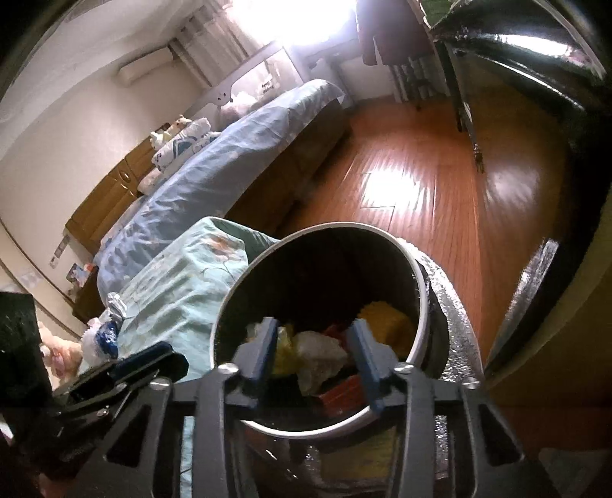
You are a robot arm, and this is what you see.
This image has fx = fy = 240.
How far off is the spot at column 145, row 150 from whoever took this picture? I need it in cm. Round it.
About 201 cm
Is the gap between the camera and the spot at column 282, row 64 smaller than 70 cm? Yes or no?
No
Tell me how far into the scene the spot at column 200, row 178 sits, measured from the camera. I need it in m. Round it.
About 0.72 m
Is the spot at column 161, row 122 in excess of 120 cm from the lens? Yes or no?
Yes
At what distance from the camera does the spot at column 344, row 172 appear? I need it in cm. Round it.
About 126 cm
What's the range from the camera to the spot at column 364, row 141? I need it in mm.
About 1426 mm
